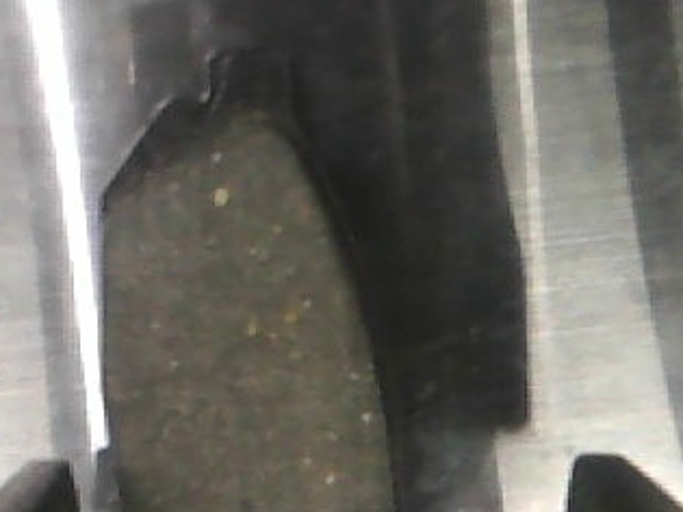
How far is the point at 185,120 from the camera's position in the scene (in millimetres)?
129

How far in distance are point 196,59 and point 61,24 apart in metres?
0.02

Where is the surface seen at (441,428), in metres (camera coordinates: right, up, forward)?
(0.013, -0.023, 0.144)

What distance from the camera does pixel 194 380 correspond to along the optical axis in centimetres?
12.9

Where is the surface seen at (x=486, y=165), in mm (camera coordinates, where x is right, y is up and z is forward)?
(19, 12, 138)

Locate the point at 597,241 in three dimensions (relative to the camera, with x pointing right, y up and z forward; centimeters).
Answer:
(3.3, 0.2, 14.0)

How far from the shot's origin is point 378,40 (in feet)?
0.44

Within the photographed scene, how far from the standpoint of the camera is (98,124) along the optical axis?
135 mm

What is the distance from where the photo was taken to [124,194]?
12.8 cm

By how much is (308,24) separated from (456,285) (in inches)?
1.52

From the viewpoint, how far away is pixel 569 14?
0.14 m

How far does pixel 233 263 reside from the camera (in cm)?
12.7

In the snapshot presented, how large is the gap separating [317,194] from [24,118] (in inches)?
1.52

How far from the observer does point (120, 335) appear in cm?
12.9

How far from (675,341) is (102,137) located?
79 millimetres

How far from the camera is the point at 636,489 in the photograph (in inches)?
4.31

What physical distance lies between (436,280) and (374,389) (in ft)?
0.06

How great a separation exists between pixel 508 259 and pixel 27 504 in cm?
6.9
